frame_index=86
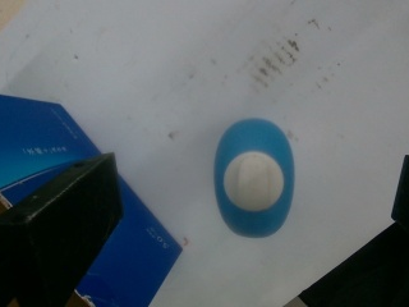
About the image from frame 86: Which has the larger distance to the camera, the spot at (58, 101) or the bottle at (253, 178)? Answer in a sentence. I'd go with the spot at (58, 101).
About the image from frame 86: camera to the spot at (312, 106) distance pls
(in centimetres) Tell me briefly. 31.5 cm from the camera.
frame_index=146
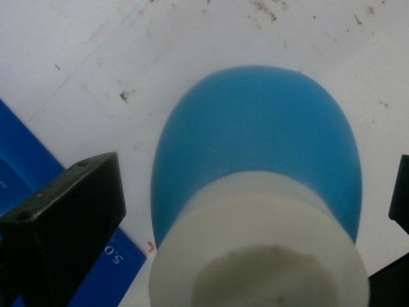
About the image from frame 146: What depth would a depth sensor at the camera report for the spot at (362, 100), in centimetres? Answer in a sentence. I'd estimate 20.1 cm.
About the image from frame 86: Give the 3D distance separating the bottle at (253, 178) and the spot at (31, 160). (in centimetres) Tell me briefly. Close to 21.2 cm.
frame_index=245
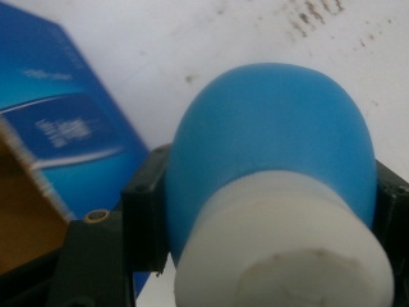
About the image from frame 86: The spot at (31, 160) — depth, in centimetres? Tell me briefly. Depth: 25.7 cm.
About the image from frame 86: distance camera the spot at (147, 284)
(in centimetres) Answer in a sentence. Its depth is about 26.2 cm.
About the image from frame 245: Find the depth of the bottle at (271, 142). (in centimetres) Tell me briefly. Close to 7.2 cm.
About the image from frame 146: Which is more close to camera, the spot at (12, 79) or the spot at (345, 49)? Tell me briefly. Closer: the spot at (345, 49)
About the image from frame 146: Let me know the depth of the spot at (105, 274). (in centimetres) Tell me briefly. 21.4 cm or so.
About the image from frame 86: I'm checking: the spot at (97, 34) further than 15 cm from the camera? yes
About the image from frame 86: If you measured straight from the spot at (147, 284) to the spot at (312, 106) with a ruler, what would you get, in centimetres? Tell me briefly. ~25.7 cm
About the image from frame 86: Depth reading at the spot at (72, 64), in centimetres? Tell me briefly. Around 36.3 cm.
